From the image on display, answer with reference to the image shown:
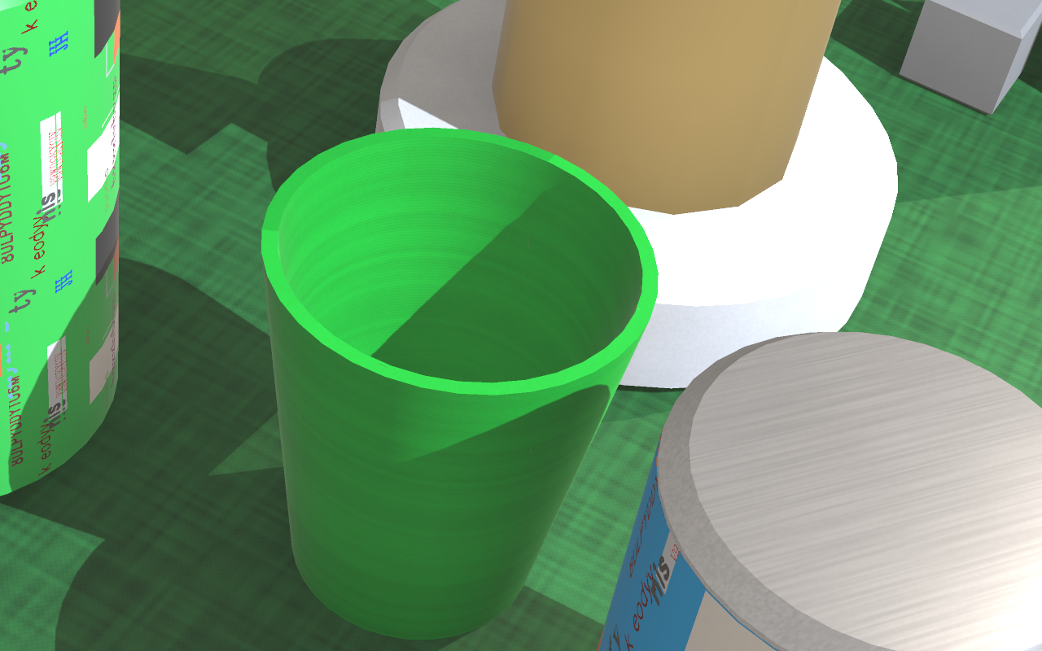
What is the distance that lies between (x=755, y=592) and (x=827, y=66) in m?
0.262

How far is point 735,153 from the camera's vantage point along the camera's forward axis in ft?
1.432

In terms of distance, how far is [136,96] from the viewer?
0.502m

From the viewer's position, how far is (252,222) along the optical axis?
472 millimetres

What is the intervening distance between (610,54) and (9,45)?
14.8 cm

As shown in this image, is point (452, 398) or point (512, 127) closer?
point (452, 398)

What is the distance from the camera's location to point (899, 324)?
1.580 feet

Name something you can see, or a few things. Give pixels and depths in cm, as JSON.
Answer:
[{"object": "cup", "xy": [454, 300], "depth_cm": 39.4}]

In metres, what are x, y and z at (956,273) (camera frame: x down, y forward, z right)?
(-0.014, 0.500, 0.117)

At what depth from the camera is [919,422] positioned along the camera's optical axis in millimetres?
295

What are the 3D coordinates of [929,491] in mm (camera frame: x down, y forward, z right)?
(25, 284, 62)

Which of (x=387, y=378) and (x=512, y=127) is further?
(x=512, y=127)

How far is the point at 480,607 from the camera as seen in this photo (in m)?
0.382

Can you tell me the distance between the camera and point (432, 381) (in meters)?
0.321

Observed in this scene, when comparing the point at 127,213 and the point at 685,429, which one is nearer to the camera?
the point at 685,429

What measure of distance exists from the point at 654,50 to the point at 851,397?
0.139 meters

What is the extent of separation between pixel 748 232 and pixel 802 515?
0.574 ft

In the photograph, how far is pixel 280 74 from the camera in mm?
519
